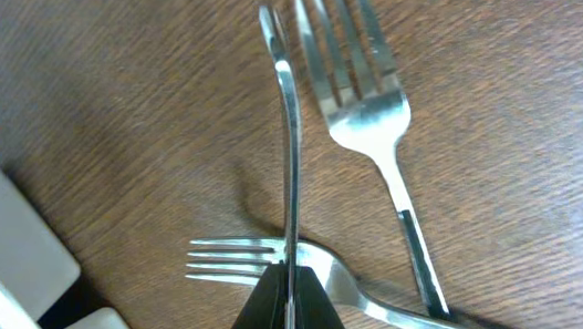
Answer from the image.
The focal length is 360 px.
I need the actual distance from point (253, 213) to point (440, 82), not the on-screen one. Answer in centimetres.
About 8.7 centimetres apart.
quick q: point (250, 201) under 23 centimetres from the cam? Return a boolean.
true
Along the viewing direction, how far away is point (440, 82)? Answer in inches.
The camera is 4.5 inches from point (440, 82).
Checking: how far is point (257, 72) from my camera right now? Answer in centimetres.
13.1 centimetres or so.
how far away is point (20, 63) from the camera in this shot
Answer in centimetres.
Point (20, 63) sits about 16.7 centimetres away.
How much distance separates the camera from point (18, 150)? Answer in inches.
Close to 7.3 inches.
